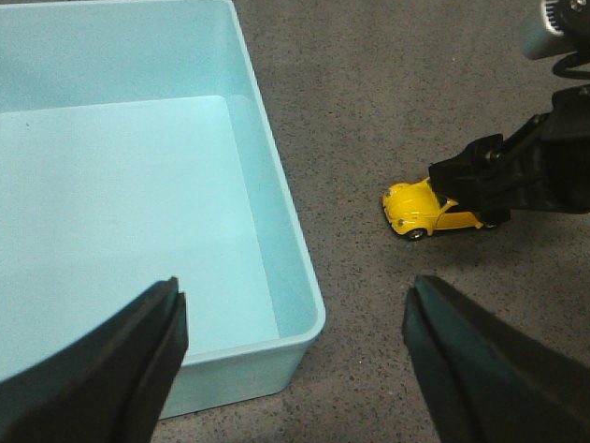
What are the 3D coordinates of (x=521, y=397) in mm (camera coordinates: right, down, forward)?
(34, 27, 71)

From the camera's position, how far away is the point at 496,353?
0.252ft

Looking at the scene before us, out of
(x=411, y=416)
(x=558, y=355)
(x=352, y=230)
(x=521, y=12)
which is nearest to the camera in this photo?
(x=558, y=355)

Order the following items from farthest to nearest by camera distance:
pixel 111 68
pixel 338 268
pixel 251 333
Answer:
pixel 111 68 → pixel 338 268 → pixel 251 333

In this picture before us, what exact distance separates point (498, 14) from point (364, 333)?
1.669 ft

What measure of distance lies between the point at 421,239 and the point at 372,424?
15.1 centimetres

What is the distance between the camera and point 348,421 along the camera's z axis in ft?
0.953

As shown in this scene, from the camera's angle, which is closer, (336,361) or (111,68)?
(336,361)

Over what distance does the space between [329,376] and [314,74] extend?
329 mm

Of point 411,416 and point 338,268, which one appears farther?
point 338,268

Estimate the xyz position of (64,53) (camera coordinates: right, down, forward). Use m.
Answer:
(-0.198, -0.143, 0.390)

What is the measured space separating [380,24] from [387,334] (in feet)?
1.357

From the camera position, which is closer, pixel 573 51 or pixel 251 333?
pixel 573 51

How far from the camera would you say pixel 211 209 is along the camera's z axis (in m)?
0.378

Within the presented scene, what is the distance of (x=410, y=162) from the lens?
430 mm

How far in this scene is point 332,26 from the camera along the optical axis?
0.563 metres

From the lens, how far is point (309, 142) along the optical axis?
437 mm

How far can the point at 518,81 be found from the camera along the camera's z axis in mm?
519

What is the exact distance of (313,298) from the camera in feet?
0.731

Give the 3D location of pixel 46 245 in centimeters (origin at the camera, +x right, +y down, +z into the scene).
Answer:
(-18.5, 1.8, 34.6)

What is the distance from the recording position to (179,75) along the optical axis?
0.432 m

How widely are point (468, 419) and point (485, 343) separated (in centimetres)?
1.7

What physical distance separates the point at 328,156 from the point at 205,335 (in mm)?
200
